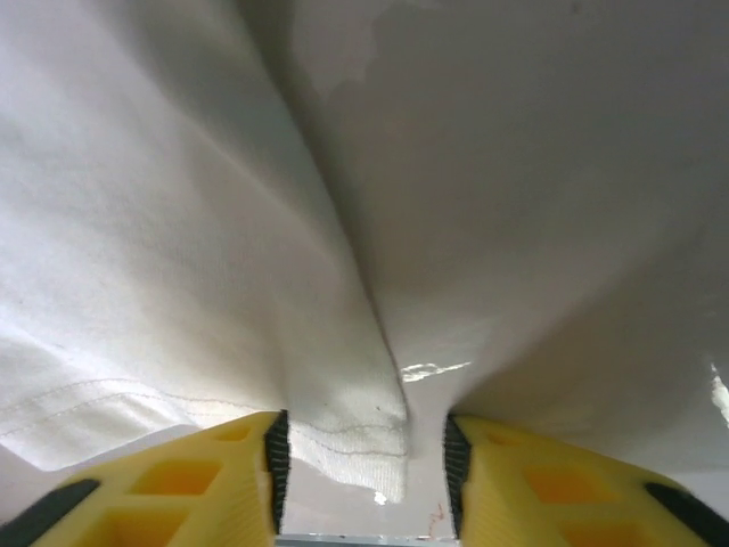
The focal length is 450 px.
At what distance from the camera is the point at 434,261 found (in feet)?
0.21

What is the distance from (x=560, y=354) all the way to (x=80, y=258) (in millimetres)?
92

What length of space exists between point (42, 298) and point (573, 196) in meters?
0.11

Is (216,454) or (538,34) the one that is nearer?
(538,34)

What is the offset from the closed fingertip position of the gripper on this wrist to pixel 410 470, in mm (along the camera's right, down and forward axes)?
(10, 15, 16)

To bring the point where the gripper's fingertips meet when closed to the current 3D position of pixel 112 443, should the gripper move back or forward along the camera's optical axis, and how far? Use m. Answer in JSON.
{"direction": "forward", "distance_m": 0.049}

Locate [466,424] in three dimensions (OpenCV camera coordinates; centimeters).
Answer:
(1.9, 2.8, 8.3)

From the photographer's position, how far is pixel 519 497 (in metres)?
0.06

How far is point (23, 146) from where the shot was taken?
73 mm

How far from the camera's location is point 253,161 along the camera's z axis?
6.1cm

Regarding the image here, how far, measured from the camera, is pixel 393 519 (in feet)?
0.44

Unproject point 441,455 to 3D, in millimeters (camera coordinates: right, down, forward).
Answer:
(18, 41, 101)

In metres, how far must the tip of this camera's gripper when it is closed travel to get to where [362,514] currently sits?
0.06

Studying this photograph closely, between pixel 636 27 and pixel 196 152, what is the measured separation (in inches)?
2.11

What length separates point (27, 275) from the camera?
0.10 metres

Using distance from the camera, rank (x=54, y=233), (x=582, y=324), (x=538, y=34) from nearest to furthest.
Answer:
(x=538, y=34) < (x=582, y=324) < (x=54, y=233)

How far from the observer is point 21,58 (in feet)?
0.20

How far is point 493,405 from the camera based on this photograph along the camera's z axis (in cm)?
8.3

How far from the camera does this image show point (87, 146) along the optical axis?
0.230 ft

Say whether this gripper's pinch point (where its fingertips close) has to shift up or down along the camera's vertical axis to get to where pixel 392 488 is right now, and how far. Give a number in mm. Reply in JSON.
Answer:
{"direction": "down", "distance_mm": 22}

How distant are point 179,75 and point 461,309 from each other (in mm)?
51

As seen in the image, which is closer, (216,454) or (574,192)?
(574,192)

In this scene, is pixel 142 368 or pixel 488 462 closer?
pixel 488 462

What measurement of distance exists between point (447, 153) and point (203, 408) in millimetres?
100

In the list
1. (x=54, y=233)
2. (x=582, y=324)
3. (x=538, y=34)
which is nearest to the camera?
(x=538, y=34)

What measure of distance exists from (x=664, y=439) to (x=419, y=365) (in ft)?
0.14

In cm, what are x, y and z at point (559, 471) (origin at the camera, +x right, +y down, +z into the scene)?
(3.1, 3.1, 7.0)
